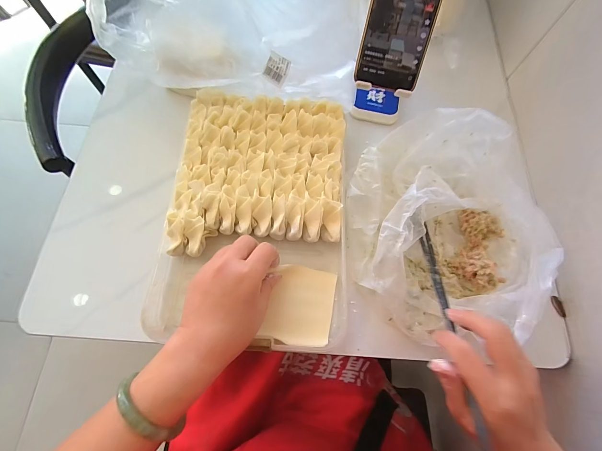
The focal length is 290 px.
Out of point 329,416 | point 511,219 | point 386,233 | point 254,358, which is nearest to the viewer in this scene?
point 386,233

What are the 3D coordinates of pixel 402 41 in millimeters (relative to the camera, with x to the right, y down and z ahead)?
(119, -215, 345)

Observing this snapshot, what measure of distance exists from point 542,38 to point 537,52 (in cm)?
1.7

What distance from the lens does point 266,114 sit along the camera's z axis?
0.373m

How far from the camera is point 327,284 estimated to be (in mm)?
334

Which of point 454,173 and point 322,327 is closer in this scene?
point 322,327

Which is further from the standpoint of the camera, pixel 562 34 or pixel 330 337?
pixel 562 34

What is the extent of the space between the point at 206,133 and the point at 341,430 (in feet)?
1.443

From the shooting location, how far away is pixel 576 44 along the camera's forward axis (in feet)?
1.121

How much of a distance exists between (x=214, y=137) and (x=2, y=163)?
135.0cm

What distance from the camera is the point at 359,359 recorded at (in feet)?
1.644

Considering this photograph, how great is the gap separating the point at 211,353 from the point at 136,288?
0.144 m

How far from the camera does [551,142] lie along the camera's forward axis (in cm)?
36.9

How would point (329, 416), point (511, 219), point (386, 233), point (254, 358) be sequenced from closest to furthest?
point (386, 233) → point (511, 219) → point (329, 416) → point (254, 358)

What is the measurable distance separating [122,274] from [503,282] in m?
0.416

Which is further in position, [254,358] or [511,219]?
[254,358]

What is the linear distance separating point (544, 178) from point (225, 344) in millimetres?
427

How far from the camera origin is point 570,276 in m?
0.333

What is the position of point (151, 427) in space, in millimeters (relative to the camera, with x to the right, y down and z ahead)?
(-112, 151, 220)

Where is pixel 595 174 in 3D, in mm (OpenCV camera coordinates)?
(314, -55, 315)

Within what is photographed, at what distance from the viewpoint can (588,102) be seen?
0.327 metres

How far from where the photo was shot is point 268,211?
328 mm

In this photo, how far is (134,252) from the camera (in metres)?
0.334
